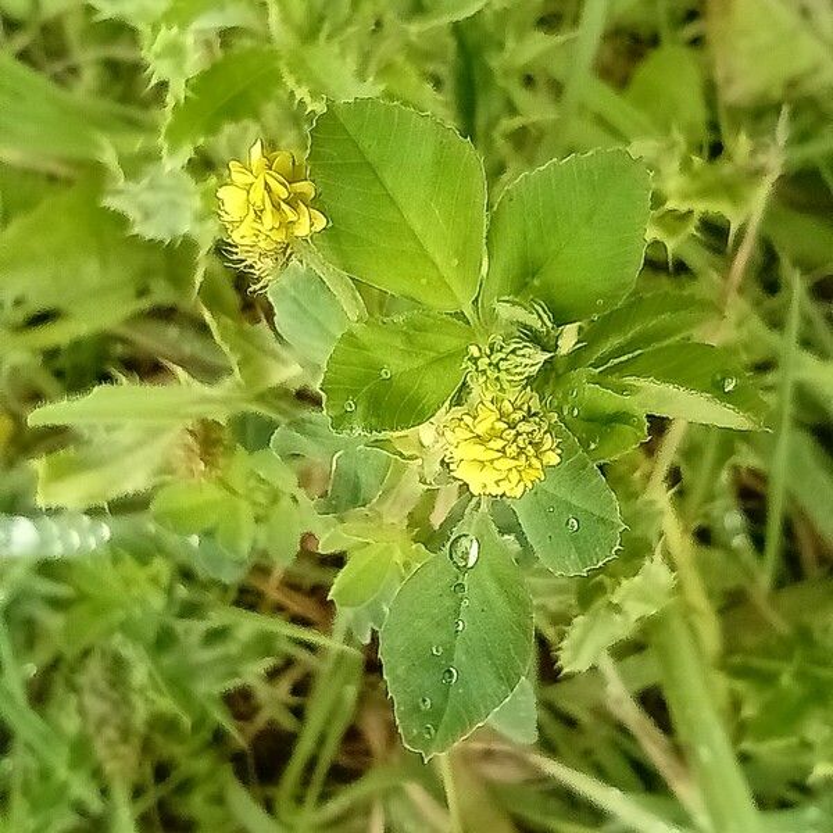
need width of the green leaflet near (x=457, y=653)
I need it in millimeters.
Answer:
I'd estimate 9 mm.
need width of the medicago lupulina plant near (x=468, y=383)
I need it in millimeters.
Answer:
I'd estimate 34 mm.
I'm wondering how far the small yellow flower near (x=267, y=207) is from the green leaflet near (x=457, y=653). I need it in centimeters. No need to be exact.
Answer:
3 cm or so.
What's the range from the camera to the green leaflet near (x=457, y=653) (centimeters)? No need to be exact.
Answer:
Roughly 11 cm from the viewpoint.
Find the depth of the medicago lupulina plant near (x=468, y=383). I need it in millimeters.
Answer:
Estimated at 110 mm.
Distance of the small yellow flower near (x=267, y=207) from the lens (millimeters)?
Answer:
Somewhere near 110 mm.
